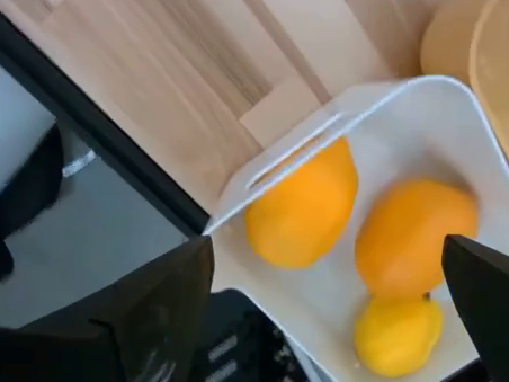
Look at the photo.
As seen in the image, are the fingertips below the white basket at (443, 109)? yes
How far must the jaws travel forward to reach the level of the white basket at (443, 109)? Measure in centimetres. 8
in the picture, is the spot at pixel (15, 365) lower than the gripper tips yes
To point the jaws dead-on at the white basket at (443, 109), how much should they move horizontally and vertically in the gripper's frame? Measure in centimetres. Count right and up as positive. [6, 3]
